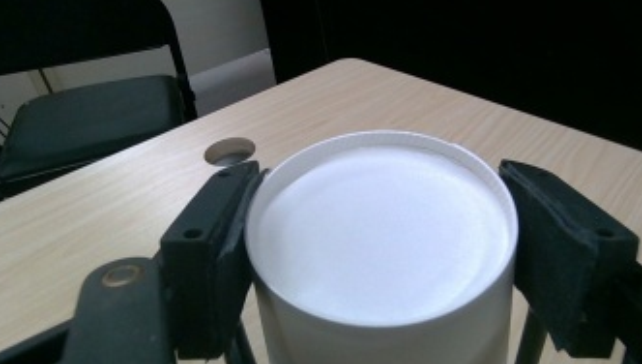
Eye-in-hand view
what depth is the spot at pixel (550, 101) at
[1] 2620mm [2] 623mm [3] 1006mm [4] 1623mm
3
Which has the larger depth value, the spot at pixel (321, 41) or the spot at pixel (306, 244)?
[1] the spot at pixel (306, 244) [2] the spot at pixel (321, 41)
2
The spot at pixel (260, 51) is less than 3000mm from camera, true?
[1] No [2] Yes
2
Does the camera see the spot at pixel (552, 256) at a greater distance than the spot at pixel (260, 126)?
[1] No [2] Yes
1
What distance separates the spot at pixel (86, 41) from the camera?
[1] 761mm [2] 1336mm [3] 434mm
1
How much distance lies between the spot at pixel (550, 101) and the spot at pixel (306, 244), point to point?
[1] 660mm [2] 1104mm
2
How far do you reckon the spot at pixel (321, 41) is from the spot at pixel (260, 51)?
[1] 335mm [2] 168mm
1
